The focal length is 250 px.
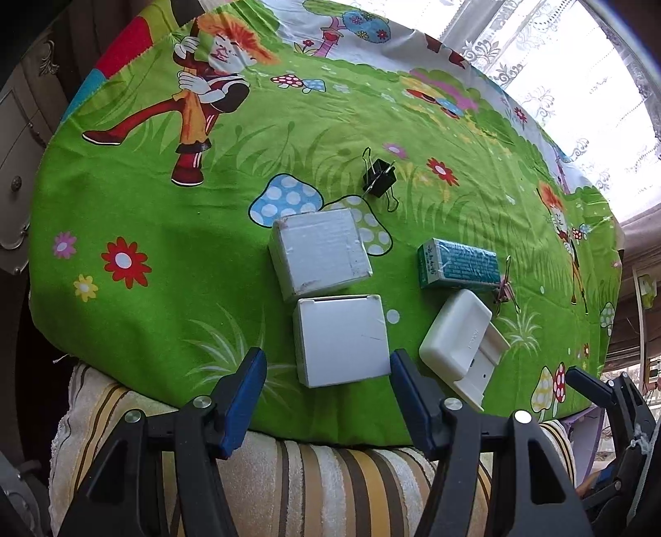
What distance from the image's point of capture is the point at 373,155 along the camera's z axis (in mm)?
207

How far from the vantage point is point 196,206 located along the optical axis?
15.2cm

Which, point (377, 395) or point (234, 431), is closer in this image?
point (234, 431)

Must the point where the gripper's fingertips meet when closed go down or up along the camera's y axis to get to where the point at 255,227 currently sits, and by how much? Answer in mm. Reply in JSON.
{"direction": "up", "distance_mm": 72}

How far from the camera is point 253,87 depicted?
20.3 cm

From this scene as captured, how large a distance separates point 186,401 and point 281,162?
0.179 meters

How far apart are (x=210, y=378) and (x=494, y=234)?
28.7 centimetres

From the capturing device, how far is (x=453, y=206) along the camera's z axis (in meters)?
0.218

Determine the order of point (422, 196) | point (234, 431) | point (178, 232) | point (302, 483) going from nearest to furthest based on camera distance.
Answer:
point (234, 431)
point (302, 483)
point (178, 232)
point (422, 196)

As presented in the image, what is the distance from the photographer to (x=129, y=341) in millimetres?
112

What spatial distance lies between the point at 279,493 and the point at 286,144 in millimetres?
235

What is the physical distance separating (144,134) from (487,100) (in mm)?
570

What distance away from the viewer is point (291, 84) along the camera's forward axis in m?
0.217

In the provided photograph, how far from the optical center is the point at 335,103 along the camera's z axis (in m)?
0.222

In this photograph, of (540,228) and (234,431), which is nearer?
(234,431)

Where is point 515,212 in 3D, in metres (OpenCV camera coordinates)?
(0.249, -0.097, 0.256)

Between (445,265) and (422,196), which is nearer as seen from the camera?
(445,265)

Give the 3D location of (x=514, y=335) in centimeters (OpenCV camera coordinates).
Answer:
(18.6, 4.9, 19.8)

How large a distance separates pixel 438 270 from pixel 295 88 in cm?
23.9

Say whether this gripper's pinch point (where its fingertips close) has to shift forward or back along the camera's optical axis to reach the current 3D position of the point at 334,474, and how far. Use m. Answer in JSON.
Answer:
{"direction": "back", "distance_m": 0.026}

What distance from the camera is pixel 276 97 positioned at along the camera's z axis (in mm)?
204

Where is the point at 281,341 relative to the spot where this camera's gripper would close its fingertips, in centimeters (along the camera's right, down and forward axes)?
(-2.6, -0.2, 1.4)

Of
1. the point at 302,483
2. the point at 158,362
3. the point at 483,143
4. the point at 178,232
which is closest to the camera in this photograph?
the point at 302,483

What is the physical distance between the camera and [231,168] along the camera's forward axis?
0.550ft

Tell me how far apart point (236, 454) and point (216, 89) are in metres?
0.302

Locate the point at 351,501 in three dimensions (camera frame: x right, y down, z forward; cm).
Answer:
(1.2, 10.4, 9.0)

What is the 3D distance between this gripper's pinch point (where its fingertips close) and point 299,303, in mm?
34
